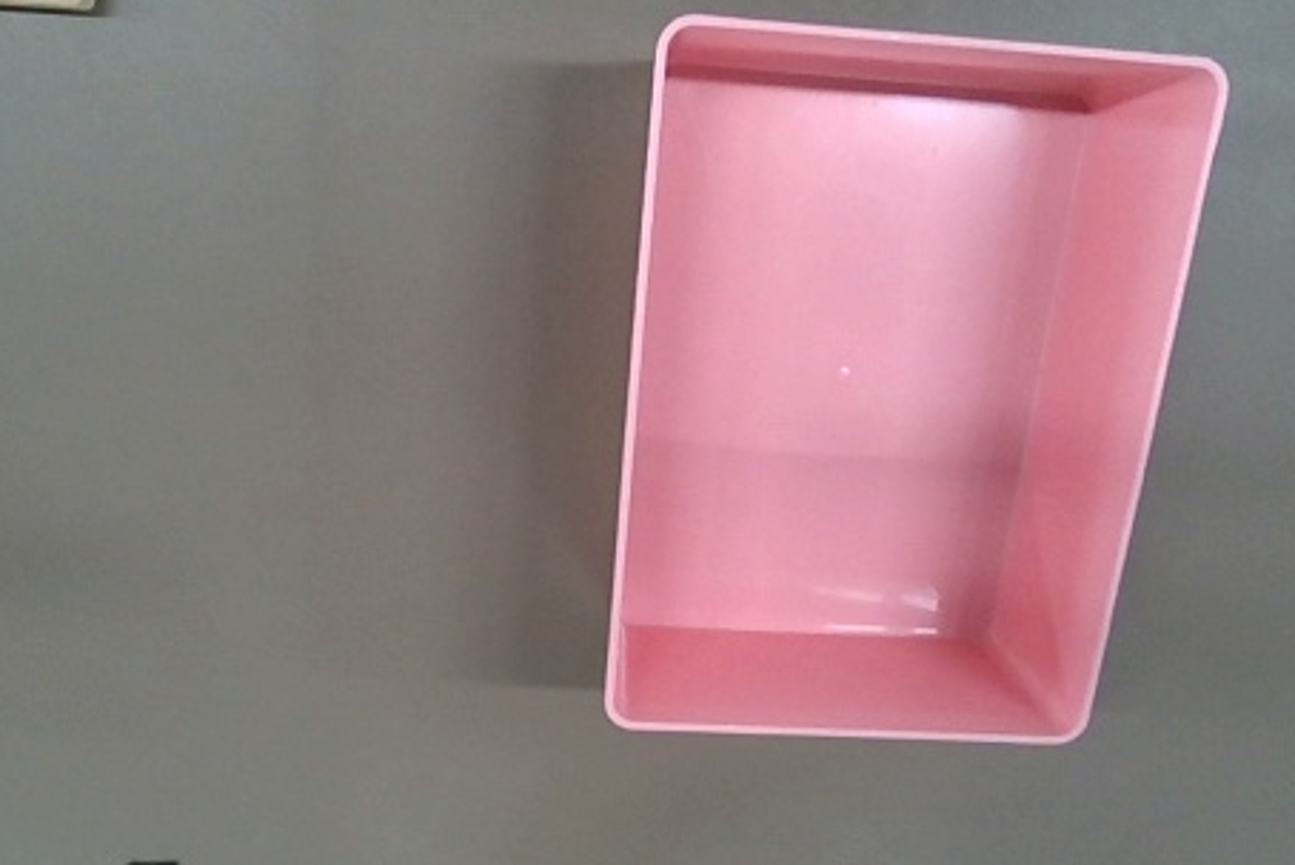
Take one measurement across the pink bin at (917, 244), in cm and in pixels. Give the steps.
Actual size ≈ 25.2 cm
Edges: (630, 369), (1156, 412)
Apparent size = √((1156 - 630)² + (412 - 369)²) = 528 px
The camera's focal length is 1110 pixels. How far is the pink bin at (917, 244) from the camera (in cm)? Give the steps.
Depth = focal length × actual size / apparent size = 1110 × 25.2 / 528 = 53.0 cm
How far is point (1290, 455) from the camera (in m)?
0.610
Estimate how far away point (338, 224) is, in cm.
55.3
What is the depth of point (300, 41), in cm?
52.7
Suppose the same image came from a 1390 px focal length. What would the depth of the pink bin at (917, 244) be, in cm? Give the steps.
Depth = focal length × actual size / apparent size = 1390 × 25.2 / 528 = 66.3 cm
